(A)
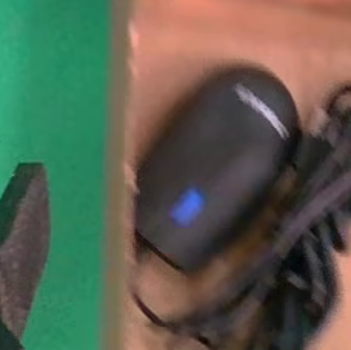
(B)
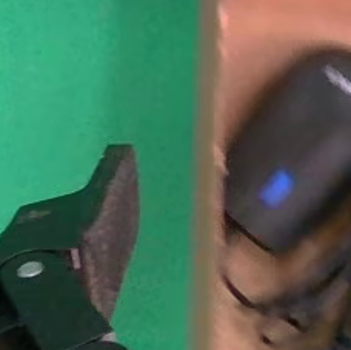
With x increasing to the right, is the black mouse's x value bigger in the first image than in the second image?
no
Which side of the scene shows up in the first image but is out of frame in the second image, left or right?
right
